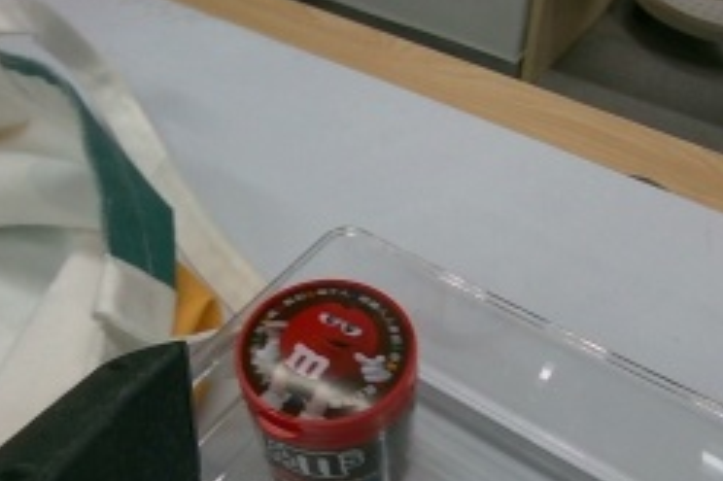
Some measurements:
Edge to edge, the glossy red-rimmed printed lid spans 61 mm.
